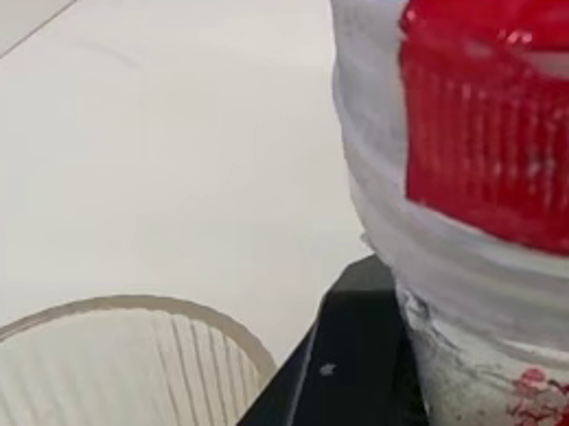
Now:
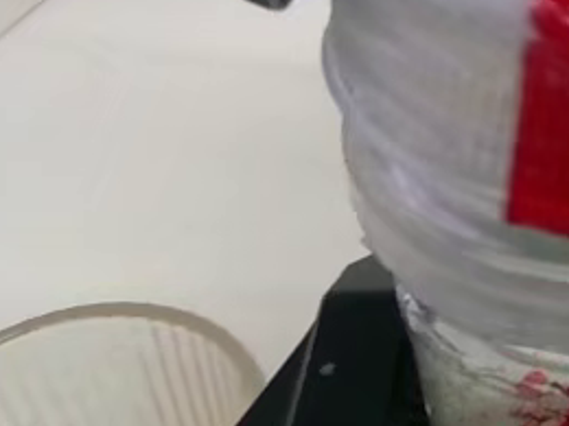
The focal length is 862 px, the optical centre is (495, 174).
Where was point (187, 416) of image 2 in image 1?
[202, 411]
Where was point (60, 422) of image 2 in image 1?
[76, 412]
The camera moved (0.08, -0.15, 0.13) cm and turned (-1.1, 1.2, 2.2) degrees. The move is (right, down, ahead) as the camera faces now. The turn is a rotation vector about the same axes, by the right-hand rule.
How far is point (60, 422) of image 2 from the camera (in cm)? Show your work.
Same point in image 1: (76, 412)
Lens distortion: too large to triangulate
Estimated depth ≈ 17.6 cm
